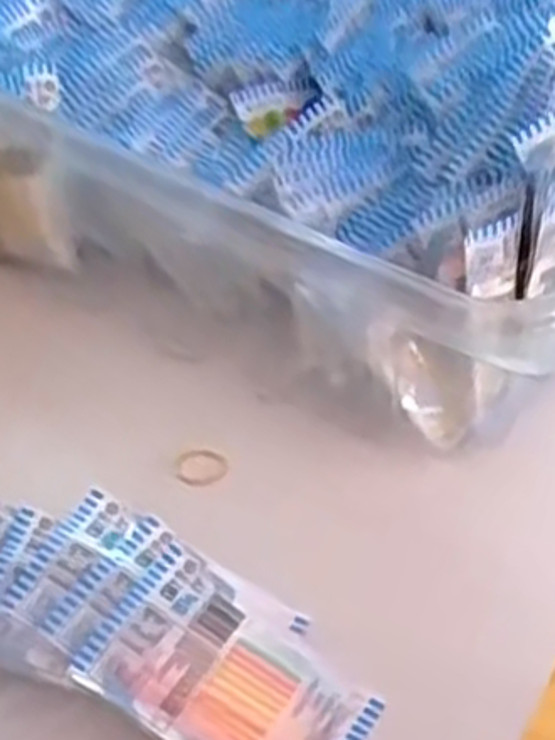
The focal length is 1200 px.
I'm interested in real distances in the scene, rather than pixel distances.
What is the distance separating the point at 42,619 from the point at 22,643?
0.44 inches

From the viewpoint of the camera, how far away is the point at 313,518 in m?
0.498

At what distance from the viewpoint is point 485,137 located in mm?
530

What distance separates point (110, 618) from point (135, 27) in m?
0.338

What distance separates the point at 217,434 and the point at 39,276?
134 mm

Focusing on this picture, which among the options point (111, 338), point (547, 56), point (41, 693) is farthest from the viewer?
point (111, 338)

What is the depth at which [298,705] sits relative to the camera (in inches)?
17.31

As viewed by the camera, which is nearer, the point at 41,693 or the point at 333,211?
the point at 41,693

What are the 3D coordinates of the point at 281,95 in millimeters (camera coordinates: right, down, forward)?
(3, -134, 601)

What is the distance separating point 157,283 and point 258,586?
180mm

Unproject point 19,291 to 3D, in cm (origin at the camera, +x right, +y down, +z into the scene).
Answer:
(-12.9, -3.8, 61.0)

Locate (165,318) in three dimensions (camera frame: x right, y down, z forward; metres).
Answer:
(-0.054, -0.024, 0.591)

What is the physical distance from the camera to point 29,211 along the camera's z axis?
0.583m

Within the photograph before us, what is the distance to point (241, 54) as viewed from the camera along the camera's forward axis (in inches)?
24.64

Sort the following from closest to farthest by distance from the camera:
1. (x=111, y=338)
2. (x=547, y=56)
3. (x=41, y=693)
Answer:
(x=41, y=693)
(x=547, y=56)
(x=111, y=338)

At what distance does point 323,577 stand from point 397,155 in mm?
203

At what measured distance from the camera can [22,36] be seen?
0.638 metres

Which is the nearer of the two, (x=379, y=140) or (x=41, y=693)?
(x=41, y=693)

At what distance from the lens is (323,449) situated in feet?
1.742

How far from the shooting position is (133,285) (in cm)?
60.0

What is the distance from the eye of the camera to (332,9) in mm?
631

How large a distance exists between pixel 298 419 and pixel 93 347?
0.382 feet
